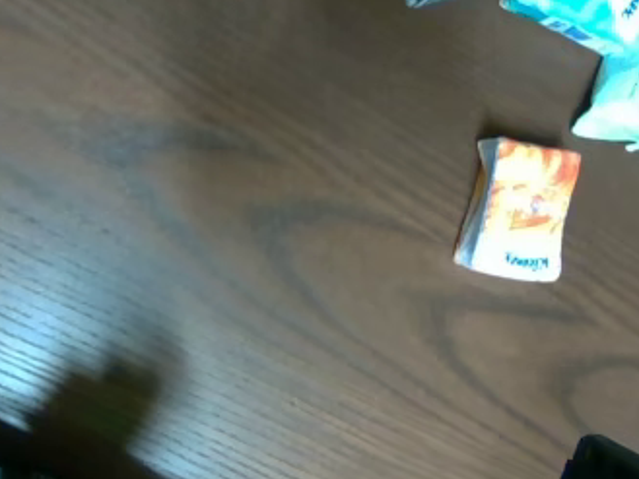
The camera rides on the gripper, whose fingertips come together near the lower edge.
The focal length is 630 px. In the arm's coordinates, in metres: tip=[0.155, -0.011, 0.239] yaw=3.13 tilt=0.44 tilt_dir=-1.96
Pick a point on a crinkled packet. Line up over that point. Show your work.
Crinkled packet: at (529, 173)
Spot straight below the gripper: (173, 289)
Offset right in the image ≈ 0.187 m
Offset up in the image ≈ 0.064 m
Image right, in the arm's axes = (cos(yaw), sin(yaw)) = (cos(3.13), sin(3.13)) = (-1.000, 0.012)
Image up, in the arm's axes = (-sin(yaw), cos(yaw)) = (-0.012, -1.000)
Move = offset right * image right + offset up * image up = 0.187 * (-1.000, 0.012) + 0.064 * (-0.012, -1.000) = (-0.188, -0.062) m
Goal = tip + move = (0.155, -0.011) + (-0.188, -0.062) = (-0.033, -0.073) m
Distance to move = sqrt((-0.188)^2 + (-0.062)^2) = 0.198 m
Lined up before moving (within 0.02 m)? 0.198 >= 0.02, so no
